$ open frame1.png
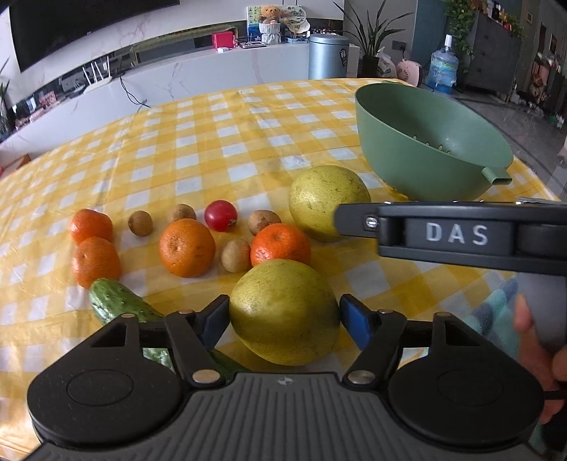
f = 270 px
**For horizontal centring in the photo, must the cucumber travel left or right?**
right

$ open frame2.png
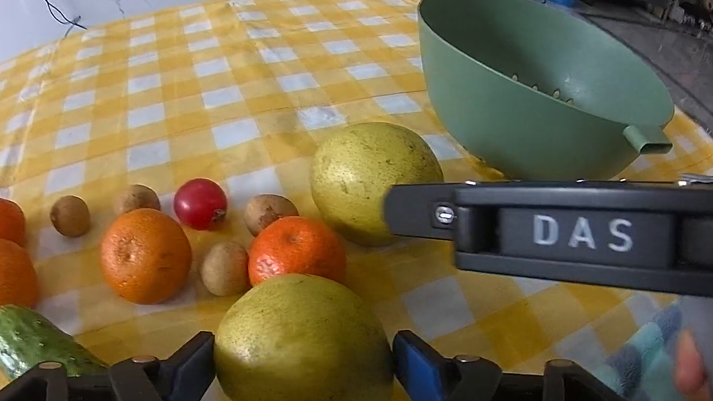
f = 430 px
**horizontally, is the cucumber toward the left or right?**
left

